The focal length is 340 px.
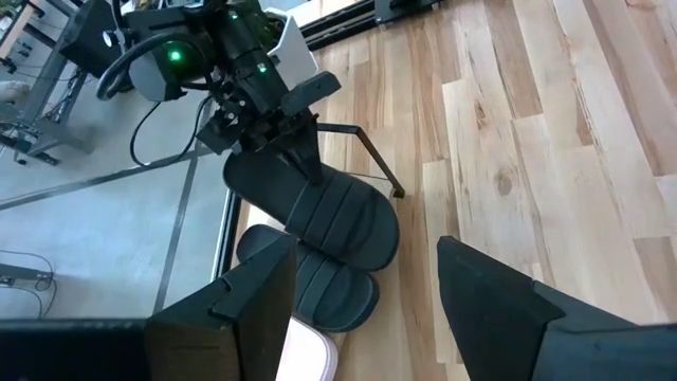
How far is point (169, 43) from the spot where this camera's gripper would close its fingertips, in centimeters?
27.9

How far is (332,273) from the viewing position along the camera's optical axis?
429mm

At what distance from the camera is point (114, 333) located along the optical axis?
3.4cm

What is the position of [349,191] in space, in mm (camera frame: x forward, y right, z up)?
(397, 10, 2)

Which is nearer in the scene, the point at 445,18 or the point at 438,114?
the point at 438,114

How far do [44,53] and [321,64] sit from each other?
3683 millimetres

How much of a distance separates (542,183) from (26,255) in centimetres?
379.3

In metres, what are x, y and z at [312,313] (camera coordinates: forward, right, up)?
(0.421, -0.034, -0.148)

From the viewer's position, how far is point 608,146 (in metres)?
0.43

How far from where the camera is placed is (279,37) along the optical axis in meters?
0.64

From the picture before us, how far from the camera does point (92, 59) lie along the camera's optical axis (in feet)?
9.47

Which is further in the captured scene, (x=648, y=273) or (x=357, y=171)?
(x=357, y=171)

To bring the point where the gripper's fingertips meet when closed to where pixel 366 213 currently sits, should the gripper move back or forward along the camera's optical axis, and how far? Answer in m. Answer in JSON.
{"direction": "forward", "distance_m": 0.286}

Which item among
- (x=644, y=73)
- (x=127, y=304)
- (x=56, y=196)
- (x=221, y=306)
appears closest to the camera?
(x=221, y=306)

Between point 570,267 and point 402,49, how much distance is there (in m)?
0.48

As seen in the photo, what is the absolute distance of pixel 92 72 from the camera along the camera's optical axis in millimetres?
3000

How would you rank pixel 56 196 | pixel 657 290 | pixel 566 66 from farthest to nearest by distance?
pixel 56 196 → pixel 566 66 → pixel 657 290

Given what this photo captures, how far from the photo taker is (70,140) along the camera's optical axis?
9.995 feet

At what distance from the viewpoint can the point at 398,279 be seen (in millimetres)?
491

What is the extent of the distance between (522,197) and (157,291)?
83.06 inches

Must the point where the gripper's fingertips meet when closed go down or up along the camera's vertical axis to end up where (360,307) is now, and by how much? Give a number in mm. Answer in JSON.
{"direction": "down", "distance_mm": 117}

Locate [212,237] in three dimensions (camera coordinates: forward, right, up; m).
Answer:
(1.969, -0.740, -0.255)

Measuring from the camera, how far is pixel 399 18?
689mm

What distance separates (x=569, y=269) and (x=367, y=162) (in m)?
0.33

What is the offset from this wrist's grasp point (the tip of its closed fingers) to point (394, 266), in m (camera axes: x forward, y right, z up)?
(0.391, 0.068, -0.087)

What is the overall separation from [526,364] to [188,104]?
9.800ft

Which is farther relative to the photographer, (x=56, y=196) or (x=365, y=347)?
(x=56, y=196)
